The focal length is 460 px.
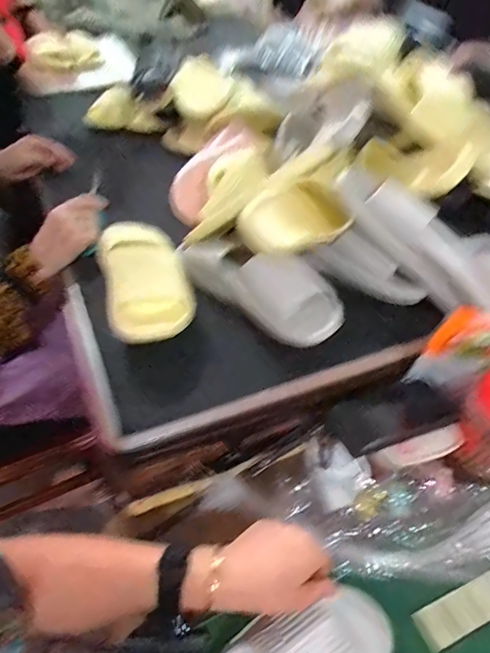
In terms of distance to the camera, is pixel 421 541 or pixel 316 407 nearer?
pixel 421 541

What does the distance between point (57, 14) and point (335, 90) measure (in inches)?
59.28

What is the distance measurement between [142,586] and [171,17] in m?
2.19

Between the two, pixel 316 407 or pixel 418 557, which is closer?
pixel 418 557

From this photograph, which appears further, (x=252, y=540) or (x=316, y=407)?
(x=316, y=407)

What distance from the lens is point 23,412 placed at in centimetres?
84.1

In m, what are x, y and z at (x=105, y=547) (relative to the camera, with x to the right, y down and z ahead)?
(-0.132, 0.210, 0.427)

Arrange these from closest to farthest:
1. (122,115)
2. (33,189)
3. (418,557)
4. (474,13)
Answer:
(418,557), (33,189), (122,115), (474,13)

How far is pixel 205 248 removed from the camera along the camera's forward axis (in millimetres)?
683

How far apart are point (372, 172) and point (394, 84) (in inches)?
6.39

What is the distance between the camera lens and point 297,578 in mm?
414

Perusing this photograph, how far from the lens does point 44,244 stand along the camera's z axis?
0.77m

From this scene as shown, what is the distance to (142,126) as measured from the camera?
1.12 m

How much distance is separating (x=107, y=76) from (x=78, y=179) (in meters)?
0.90

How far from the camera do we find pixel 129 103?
112.4 centimetres

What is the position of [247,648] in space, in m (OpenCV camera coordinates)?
(0.003, 0.294, 0.403)

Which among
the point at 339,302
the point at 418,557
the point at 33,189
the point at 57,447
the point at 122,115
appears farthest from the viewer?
the point at 122,115

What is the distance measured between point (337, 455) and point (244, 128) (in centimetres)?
66.2

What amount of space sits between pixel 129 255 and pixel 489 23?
1.43m

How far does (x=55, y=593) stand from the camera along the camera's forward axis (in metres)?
0.41

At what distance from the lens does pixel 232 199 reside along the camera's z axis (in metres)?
0.68

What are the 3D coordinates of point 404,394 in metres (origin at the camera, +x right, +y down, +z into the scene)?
(0.231, 0.099, 0.656)

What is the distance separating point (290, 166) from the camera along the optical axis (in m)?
0.68
